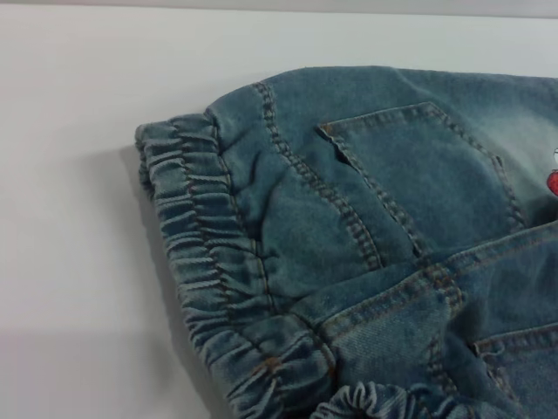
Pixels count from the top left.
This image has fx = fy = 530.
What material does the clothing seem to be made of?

Denim

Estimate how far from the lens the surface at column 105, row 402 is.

276 mm.

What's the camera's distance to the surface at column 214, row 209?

341 mm.

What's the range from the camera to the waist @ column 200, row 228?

331 mm.

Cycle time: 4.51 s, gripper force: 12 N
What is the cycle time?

4.51 s

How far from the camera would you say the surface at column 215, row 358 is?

282 mm.

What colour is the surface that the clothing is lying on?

White or very light grey

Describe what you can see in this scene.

A faded blue denim garment with a gathered, elasticated waist lies on a plain white surface. Its stitched seams and pockets are visible, and part of it is folded over or bunched up towards the bottom. A small patch of red and white shows at the right edge of the photo.

